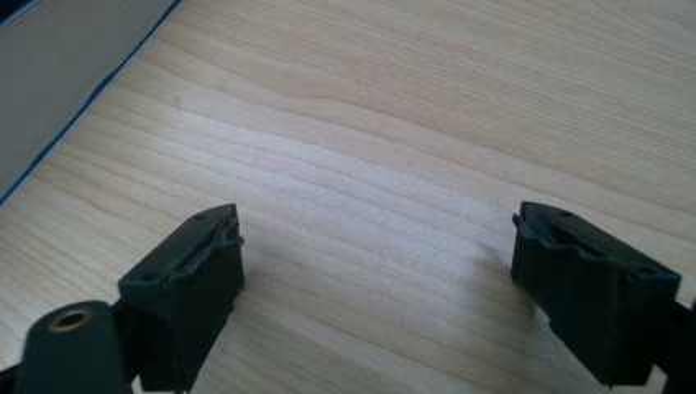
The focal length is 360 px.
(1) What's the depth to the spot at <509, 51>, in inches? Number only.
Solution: 6.0
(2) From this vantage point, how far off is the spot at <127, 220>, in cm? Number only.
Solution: 11.2
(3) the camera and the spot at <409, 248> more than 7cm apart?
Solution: Yes
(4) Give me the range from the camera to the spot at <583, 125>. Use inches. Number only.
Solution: 5.2
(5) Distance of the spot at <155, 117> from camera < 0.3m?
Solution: Yes
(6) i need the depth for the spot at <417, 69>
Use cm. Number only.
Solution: 14.6
